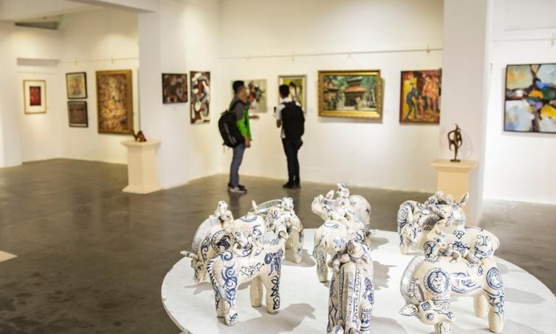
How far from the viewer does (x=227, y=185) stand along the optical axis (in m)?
10.5

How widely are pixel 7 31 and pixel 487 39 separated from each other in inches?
427

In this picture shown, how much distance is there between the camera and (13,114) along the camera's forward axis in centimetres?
1323

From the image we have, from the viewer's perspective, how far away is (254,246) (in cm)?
240

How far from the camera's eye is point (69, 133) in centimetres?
1442

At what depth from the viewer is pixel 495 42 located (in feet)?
29.8

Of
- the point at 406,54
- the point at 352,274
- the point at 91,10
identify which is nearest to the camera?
the point at 352,274

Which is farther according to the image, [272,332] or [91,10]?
[91,10]

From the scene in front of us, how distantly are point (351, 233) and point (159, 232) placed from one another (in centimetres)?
466

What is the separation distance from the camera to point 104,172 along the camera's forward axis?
1206 centimetres

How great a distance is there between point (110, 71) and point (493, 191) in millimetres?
9054

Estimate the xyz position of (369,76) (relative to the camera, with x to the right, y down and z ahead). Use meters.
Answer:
(1.66, -1.65, 10.16)

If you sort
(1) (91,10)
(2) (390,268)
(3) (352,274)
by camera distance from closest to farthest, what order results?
(3) (352,274)
(2) (390,268)
(1) (91,10)

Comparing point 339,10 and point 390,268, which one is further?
point 339,10

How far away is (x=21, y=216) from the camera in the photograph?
7.87 meters

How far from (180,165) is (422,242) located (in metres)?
7.95

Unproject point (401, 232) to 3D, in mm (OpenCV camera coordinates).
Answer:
(704, 372, 3157)

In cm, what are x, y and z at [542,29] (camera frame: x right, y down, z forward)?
(411, -213, 881)

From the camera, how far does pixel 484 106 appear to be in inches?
299

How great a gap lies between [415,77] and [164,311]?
6.79 metres

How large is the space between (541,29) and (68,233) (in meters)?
7.66

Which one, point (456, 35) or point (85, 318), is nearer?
point (85, 318)

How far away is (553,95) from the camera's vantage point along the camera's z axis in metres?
8.82
